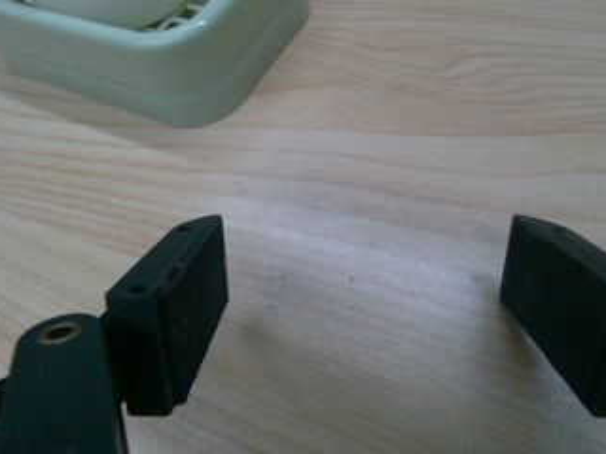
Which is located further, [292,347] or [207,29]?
[207,29]

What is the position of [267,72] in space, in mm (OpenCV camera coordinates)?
(-13, -59, 159)

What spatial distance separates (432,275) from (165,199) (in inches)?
3.41

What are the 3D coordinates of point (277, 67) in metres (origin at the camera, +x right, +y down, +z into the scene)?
(-0.010, -0.062, 0.160)

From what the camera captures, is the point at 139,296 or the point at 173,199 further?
the point at 173,199

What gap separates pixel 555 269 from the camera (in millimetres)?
72

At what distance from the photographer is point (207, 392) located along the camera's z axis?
4.11 inches

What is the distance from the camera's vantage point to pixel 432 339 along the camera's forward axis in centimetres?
10.1

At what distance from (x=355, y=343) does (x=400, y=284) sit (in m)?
0.020

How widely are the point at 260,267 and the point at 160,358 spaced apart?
0.052 meters

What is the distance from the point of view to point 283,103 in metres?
0.150

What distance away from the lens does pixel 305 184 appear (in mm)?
130

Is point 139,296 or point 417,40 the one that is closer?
point 139,296

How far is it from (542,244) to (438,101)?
0.260ft

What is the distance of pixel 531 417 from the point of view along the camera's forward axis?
0.292 ft

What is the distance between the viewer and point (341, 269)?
114 millimetres

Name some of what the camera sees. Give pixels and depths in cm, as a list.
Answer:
- soap dish [148, 65]: 13.1 cm

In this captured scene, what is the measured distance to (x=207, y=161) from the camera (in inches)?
5.58
